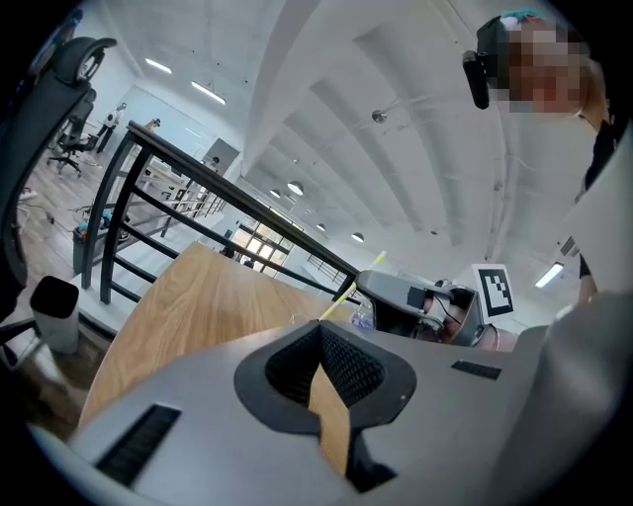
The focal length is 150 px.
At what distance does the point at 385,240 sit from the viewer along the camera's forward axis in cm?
626.8

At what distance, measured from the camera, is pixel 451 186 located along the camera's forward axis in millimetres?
2617

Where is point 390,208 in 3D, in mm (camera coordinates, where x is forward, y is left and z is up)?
(4870, -2550, 1536)

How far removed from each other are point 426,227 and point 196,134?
816.1 centimetres

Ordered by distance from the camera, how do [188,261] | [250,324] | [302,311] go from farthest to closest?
[302,311], [188,261], [250,324]

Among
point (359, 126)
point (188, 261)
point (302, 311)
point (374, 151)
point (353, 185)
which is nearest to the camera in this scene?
point (188, 261)

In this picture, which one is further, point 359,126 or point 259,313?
point 359,126

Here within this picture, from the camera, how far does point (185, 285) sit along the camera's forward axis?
269 mm

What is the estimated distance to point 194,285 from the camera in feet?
0.957

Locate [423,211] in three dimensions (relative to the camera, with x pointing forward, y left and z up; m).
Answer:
(4.007, -3.288, 1.230)

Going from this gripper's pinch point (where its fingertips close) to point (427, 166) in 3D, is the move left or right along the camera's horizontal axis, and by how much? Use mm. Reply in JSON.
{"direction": "right", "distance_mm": 2433}

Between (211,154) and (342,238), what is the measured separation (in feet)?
21.597

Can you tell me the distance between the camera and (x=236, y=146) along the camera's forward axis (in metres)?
3.960

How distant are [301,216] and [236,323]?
7885mm

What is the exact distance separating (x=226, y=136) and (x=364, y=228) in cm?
663.6

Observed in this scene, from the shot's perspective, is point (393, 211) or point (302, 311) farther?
point (393, 211)

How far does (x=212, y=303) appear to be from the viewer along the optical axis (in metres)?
0.283

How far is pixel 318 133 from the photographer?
3.467 metres

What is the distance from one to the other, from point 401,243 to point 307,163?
15.920 ft

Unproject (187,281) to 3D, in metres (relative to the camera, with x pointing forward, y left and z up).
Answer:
(0.285, 0.307, -0.070)

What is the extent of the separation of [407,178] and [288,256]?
6145mm

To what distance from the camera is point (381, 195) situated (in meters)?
4.538

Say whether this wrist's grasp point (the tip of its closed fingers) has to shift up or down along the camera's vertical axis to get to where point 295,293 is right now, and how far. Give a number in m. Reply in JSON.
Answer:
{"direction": "down", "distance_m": 0.143}

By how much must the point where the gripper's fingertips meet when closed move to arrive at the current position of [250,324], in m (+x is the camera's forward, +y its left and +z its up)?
(0.196, 0.161, -0.114)

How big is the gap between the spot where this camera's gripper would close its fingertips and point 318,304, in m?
0.669

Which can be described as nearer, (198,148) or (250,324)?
(250,324)

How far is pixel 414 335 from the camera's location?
158 mm
